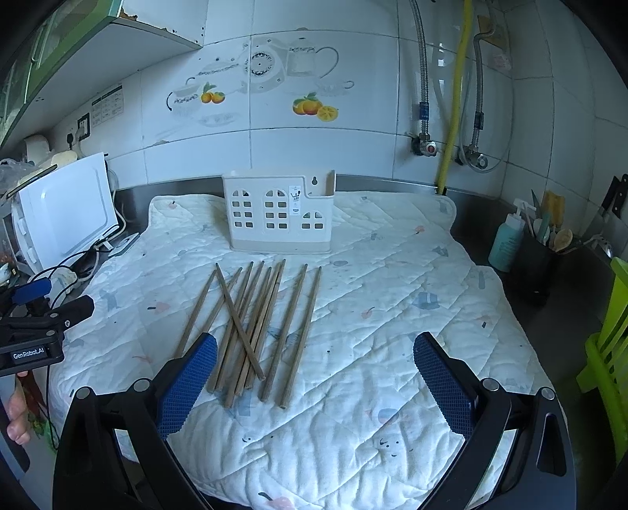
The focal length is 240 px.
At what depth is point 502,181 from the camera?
468mm

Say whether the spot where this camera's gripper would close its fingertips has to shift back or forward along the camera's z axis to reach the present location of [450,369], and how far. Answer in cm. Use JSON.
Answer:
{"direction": "back", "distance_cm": 5.6}

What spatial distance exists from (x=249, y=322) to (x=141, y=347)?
0.150 metres

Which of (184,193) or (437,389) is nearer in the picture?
(437,389)

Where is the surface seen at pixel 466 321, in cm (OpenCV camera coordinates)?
(21.2, 7.5, 28.1)

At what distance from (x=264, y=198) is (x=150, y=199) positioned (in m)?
0.432

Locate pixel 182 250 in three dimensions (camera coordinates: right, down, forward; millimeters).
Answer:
(-267, -34, 442)

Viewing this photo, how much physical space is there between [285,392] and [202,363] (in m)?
0.143

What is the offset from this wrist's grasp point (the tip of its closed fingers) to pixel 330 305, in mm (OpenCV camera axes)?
(22, 15, 191)

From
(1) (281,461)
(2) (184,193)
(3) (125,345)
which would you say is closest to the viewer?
(1) (281,461)

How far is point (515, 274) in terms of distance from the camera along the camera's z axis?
0.367 m

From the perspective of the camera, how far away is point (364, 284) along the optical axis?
359 mm

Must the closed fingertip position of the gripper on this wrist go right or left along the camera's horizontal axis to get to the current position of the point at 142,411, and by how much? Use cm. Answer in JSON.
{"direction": "left", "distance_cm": 5.2}

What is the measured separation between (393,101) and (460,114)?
160mm

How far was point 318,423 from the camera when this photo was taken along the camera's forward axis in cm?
18.1

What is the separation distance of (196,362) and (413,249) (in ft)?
1.499

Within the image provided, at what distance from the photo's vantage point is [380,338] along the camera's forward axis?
0.876 ft

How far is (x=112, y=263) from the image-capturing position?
37.8 centimetres

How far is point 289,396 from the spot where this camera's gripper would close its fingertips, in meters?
0.117

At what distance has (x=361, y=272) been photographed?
1.268ft

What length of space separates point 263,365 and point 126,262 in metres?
0.391

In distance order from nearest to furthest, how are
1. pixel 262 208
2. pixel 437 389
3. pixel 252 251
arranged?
pixel 437 389 < pixel 262 208 < pixel 252 251

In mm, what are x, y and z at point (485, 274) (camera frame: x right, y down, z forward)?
(304, 14, 348)

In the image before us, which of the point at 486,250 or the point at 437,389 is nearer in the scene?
the point at 437,389

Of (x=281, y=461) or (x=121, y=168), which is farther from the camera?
(x=121, y=168)

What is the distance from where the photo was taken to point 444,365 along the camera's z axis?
7.6 centimetres

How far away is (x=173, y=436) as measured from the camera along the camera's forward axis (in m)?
0.153
